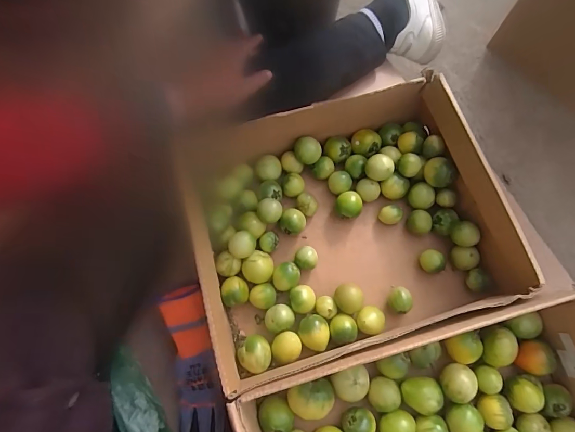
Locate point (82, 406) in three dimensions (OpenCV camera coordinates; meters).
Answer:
(-0.184, 0.171, 0.346)

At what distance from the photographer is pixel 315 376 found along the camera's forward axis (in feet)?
1.15

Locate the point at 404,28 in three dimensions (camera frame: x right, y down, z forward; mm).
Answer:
(175, -280, 577)

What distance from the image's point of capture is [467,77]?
68.1cm

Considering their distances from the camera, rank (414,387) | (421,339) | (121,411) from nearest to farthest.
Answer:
(421,339) < (414,387) < (121,411)

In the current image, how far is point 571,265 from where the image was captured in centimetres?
58.5

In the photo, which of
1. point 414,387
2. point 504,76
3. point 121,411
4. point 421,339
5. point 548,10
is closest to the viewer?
point 421,339

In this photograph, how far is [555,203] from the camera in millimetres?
637

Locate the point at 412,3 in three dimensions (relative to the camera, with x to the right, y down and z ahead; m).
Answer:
(0.188, -0.318, 0.577)

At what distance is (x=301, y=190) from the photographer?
1.649 feet

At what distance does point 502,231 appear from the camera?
1.377 feet

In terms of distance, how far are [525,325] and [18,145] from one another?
1.845 feet

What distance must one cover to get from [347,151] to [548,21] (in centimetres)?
41.9

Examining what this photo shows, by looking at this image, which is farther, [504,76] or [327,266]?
[504,76]

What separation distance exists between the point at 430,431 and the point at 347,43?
1.648 ft

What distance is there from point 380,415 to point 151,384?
28.7cm

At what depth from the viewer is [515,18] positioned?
0.65 metres

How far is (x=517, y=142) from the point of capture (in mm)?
657

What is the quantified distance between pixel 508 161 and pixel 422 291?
0.32m

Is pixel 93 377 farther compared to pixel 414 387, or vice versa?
pixel 414 387

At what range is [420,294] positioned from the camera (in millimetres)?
488

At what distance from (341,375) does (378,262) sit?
0.506 feet
